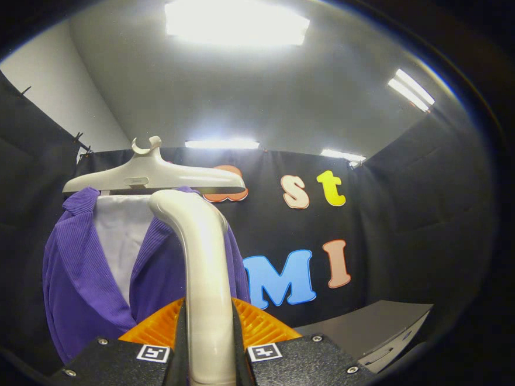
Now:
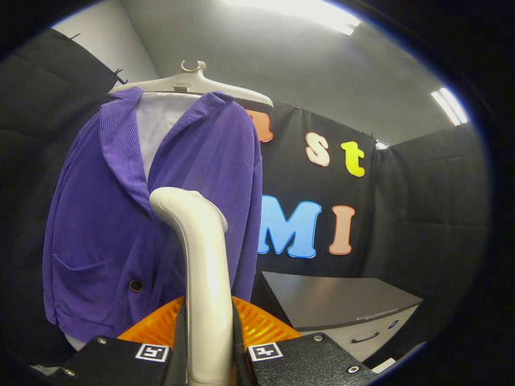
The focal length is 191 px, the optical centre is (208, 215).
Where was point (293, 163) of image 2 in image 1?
[274, 214]
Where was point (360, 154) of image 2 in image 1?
[337, 181]
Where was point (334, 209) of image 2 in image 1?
[324, 247]
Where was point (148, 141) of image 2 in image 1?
[118, 266]
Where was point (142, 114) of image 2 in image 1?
[103, 229]
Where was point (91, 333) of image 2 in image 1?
out of view
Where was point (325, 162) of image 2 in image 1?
[305, 203]
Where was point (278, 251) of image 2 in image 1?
[278, 303]
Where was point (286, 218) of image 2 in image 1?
[279, 272]
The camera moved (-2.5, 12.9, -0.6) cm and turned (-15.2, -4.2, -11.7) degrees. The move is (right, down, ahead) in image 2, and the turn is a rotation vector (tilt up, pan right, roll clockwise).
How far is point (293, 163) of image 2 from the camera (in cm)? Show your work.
In image 1: (274, 214)
Lens distortion: too large to triangulate
Depth by eye ≈ 85.3 cm
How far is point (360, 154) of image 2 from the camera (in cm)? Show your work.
In image 1: (337, 181)
Lens distortion: too large to triangulate
Depth by eye ≈ 86.4 cm
